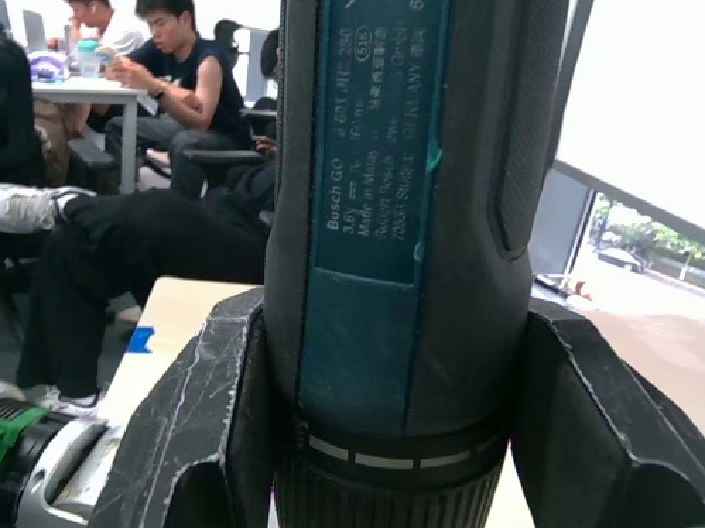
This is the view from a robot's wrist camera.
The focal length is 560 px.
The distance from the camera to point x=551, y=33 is 6.1 cm.
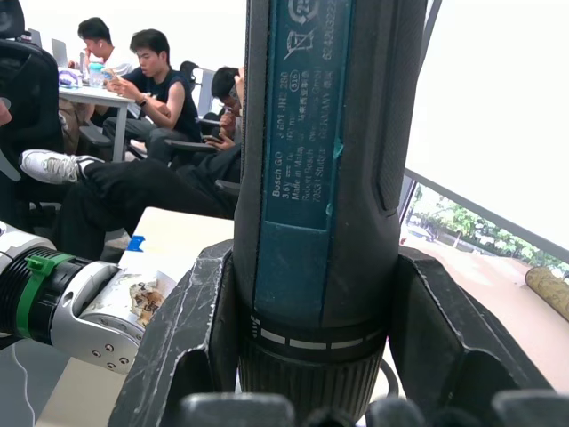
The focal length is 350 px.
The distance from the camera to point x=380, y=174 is 6.5 cm.
